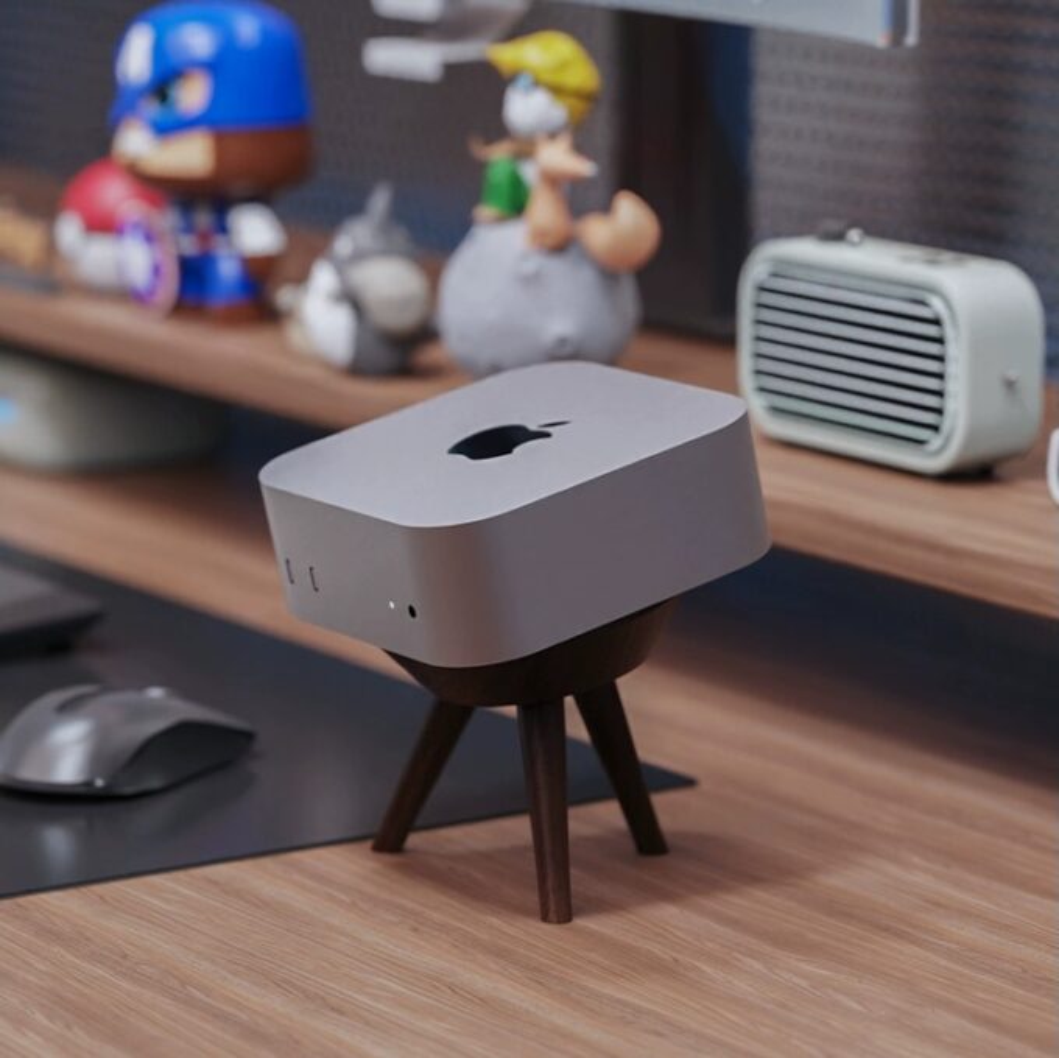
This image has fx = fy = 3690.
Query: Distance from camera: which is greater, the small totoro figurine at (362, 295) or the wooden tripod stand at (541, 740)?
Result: small totoro figurine
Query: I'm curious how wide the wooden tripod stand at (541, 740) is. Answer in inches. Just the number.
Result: 4.1
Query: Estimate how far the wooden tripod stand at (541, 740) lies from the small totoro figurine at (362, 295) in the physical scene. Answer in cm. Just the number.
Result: 41.2
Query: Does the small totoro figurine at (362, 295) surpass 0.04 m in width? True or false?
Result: True
